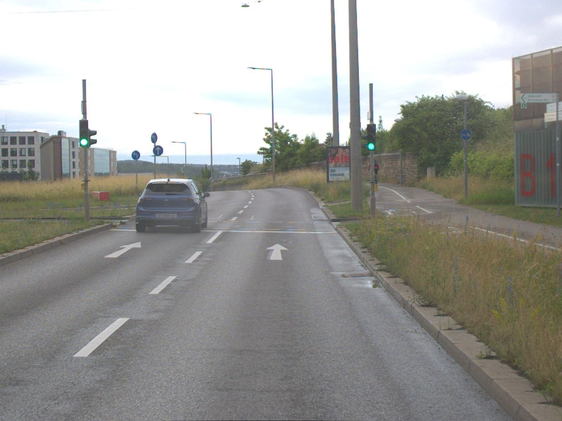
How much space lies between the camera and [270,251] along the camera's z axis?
24.9 m

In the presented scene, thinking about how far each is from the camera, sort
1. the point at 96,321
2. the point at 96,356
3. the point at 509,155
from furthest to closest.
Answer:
1. the point at 509,155
2. the point at 96,321
3. the point at 96,356

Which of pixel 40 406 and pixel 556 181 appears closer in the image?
pixel 40 406

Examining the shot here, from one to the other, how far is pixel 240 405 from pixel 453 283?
6.65 metres

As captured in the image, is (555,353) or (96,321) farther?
(96,321)

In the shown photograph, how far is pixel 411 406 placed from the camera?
8.36 metres

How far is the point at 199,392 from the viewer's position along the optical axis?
8685 millimetres

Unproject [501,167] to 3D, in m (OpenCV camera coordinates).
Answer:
(10.32, -2.00, 56.58)

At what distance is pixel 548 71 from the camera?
41.2 meters

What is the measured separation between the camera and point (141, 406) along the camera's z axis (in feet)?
26.7

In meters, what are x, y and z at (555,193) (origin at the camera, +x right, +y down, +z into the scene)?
(9.20, -0.57, 40.61)

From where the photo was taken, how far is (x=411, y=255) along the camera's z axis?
19.3 metres

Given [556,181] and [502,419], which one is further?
[556,181]

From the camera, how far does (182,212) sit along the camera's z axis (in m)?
31.1

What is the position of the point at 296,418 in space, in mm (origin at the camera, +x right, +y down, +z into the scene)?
(103, 1334, 7768)

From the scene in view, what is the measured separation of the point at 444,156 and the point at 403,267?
50.5 meters

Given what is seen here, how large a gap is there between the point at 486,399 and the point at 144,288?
8712 millimetres

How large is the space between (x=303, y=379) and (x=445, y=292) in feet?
15.8

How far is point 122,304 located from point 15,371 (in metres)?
5.30

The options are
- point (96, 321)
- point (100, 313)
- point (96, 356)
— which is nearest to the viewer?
point (96, 356)

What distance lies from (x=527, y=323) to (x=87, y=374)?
3910 millimetres

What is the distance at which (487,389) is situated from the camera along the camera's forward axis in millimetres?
9087

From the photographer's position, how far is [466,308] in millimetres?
12937
